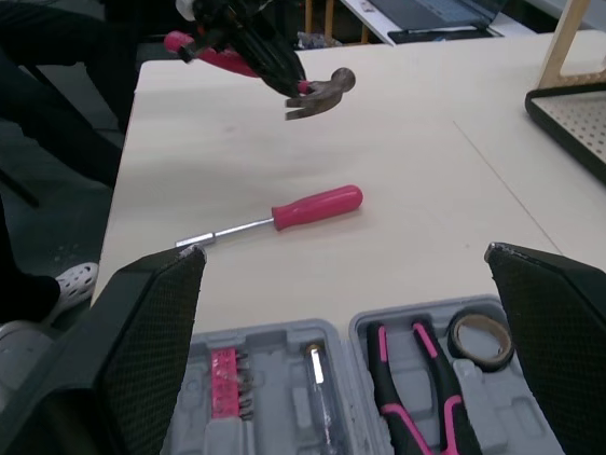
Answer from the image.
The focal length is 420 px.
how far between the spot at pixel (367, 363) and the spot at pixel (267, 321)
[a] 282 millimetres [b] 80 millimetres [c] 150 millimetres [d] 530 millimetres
b
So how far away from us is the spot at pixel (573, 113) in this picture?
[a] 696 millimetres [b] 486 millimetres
b
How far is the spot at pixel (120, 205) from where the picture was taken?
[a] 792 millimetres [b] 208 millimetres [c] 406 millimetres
c
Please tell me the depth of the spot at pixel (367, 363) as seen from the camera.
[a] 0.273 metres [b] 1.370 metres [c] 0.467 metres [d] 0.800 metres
a
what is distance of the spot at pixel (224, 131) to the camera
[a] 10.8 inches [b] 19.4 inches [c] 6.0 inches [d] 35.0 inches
b
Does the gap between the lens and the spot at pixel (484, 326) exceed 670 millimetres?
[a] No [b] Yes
a
